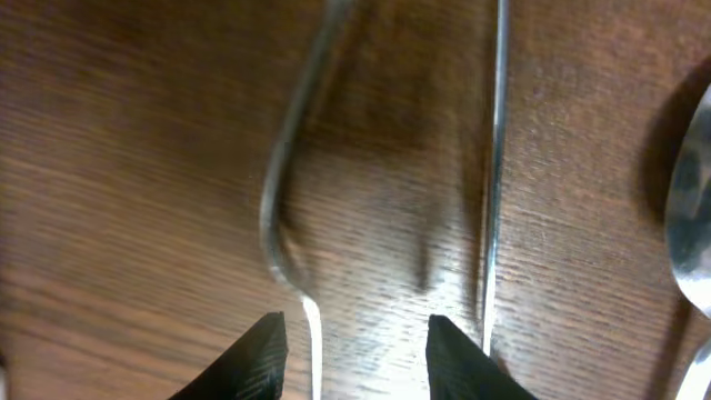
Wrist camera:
(1) Using depth, how far is the spot at pixel (247, 290) from the spot at pixel (408, 177)? (in centimetres) Leave out the unit.
Solution: 6.0
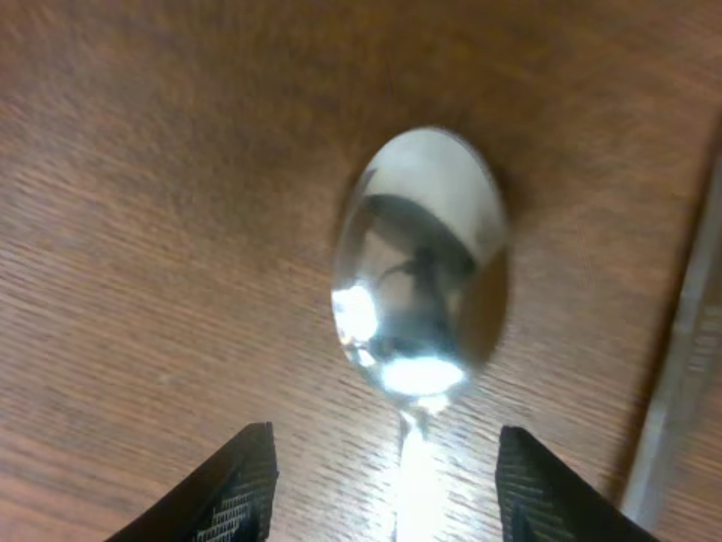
(2) Using depth, how far is the spot at pixel (491, 470) from the spot at pixel (588, 21)? (in centimetres) Leave out the unit.
Solution: 11.9
